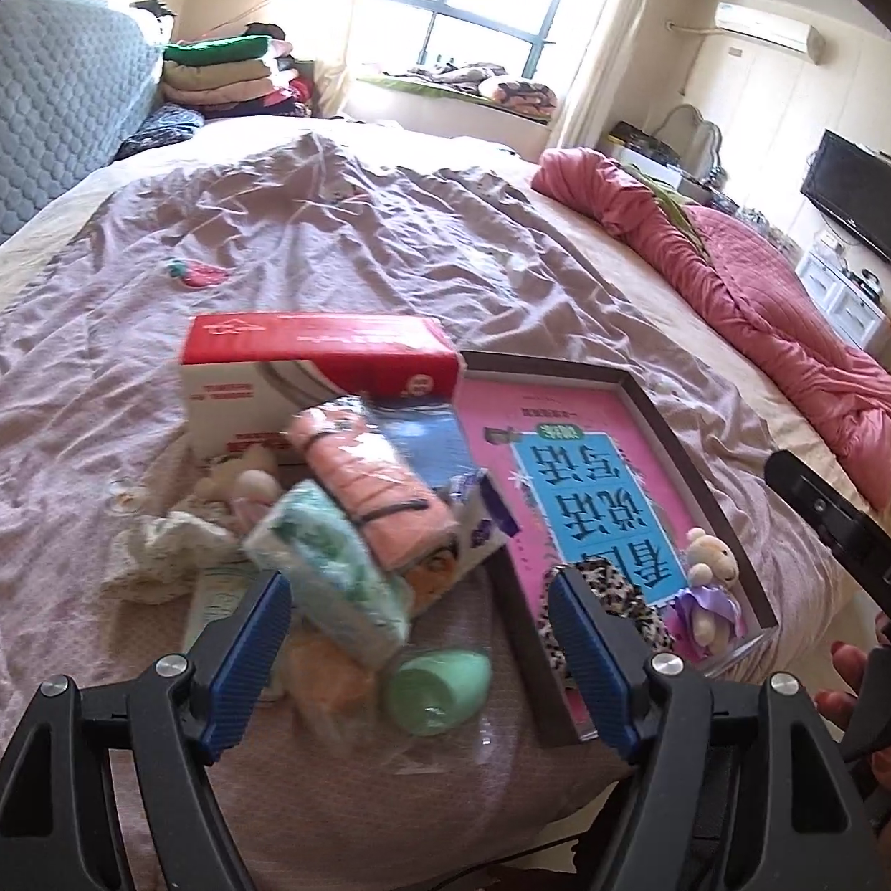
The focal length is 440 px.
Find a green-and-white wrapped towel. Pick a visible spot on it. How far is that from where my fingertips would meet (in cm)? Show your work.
Where the fingertips would meet: at (422, 575), depth ≈ 13.1 cm
Green-and-white wrapped towel: at (326, 569), depth ≈ 16.6 cm
Ahead = object depth - fingertip depth = 16.6 - 13.1 = 3.5 cm
Right of the fingertips ≈ -3.8 cm
Down from the fingertips ≈ 0.8 cm
Distance = √(ahead² + right² + down²) = √(3.5² + (-3.8)² + 0.8²) = 5.2 cm
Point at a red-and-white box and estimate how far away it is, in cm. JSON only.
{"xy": [312, 360], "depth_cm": 24.9}
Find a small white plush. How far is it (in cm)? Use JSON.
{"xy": [241, 489], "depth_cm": 21.7}
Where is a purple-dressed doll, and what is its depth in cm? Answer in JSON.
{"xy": [706, 591], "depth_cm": 25.9}
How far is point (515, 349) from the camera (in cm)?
43.3
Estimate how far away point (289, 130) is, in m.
1.04
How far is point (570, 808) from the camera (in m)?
0.21
